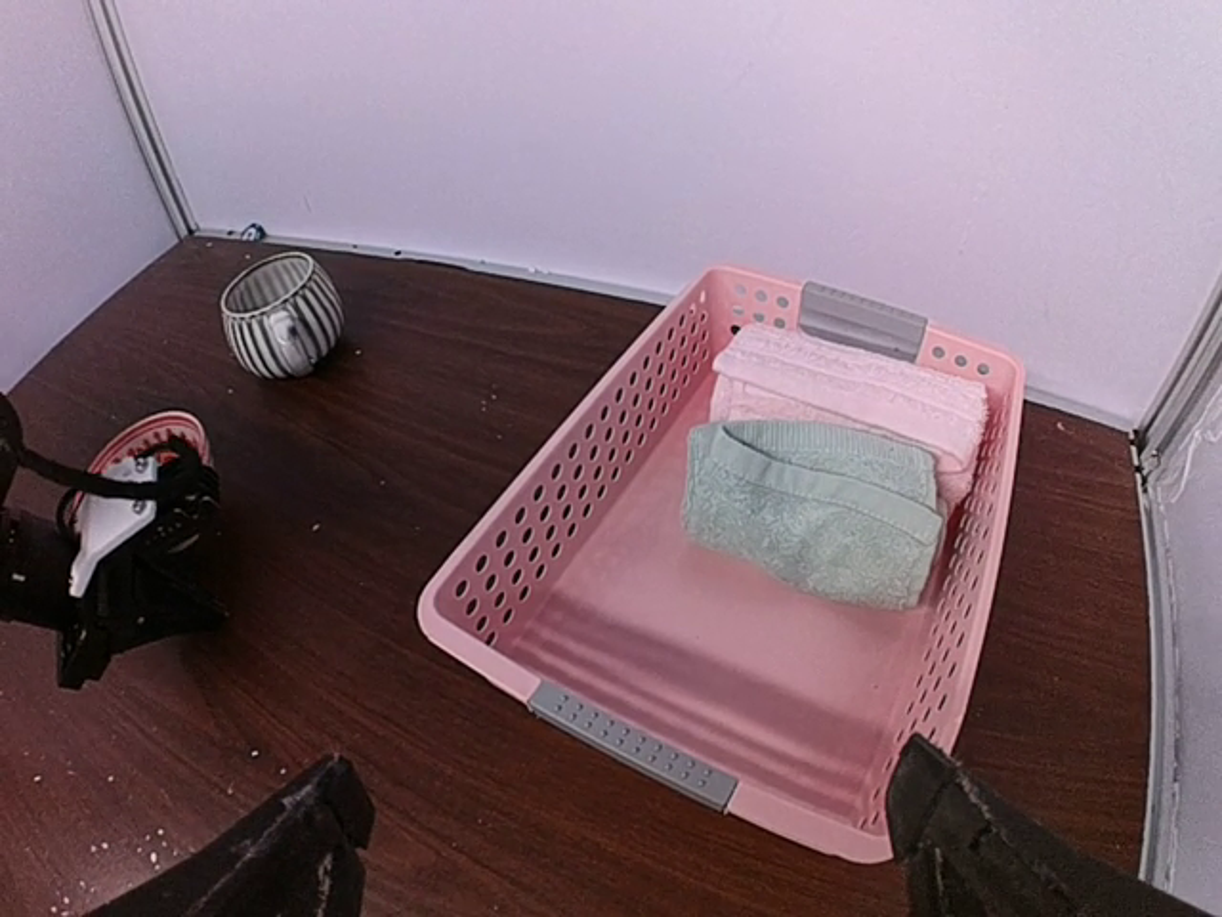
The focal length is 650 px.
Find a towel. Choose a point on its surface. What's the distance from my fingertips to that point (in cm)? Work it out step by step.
Where the fingertips would meet: at (630, 801), depth ≈ 9.2 cm
Towel: at (825, 505), depth ≈ 30.5 cm
Ahead = object depth - fingertip depth = 30.5 - 9.2 = 21.3 cm
Right of the fingertips ≈ 9.9 cm
Down from the fingertips ≈ -3.0 cm
Straight-line distance = sqrt(ahead^2 + right^2 + down^2) = sqrt(21.3^2 + 9.9^2 + (-3.0)^2) = 23.7 cm
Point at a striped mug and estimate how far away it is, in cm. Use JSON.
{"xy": [281, 314], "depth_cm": 43.1}
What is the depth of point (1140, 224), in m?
0.317
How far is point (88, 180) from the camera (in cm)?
61.3
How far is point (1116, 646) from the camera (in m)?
0.288
